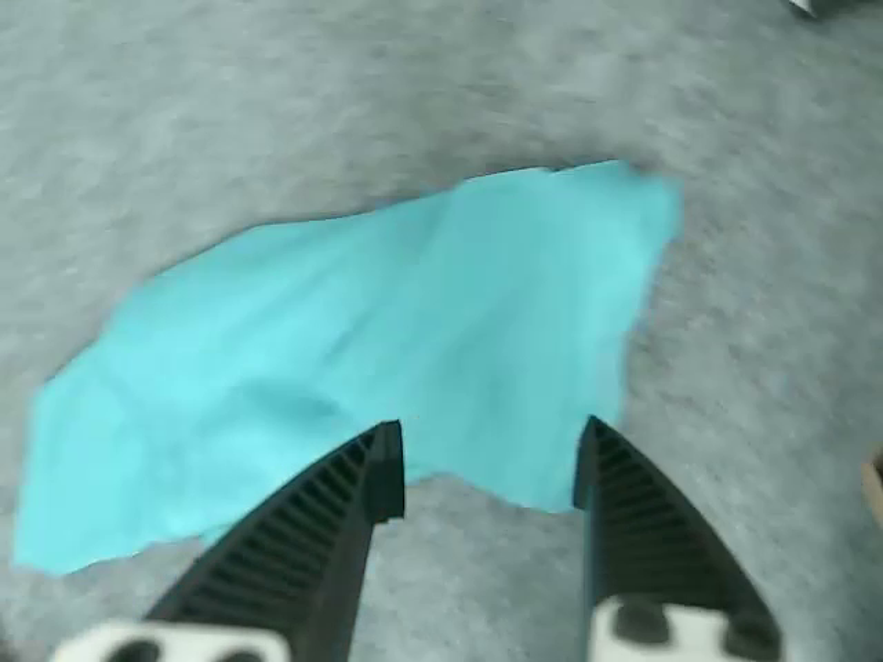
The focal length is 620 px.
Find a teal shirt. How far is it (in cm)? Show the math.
Position in the image: (374, 346)
Opposite edges: (35, 403), (629, 329)
Apparent size = sqrt((629 - 35)**2 + (403 - 329)**2) = 599 px
True size ~ 28.6 cm
Distance from the camera = focal length * true size / apparent size = 620 * 28.6 / 599 = 29.6 cm
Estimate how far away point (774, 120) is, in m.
0.270
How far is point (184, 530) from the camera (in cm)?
28.6
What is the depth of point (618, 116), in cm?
27.9
